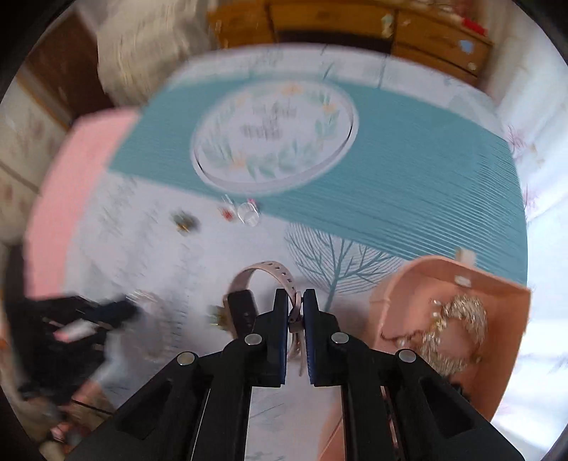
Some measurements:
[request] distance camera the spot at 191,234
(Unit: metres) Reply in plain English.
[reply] The spot at 191,234 has a depth from the camera of 0.211m.
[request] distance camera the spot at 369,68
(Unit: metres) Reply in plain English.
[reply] The spot at 369,68 has a depth from the camera of 0.255m.
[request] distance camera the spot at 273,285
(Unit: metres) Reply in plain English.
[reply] The spot at 273,285 has a depth from the camera of 0.183m.
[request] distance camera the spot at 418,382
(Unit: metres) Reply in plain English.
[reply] The spot at 418,382 has a depth from the camera of 0.052m.
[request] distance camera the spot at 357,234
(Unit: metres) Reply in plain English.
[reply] The spot at 357,234 has a depth from the camera of 0.183m.
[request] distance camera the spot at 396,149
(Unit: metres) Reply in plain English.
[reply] The spot at 396,149 has a depth from the camera of 0.202m.
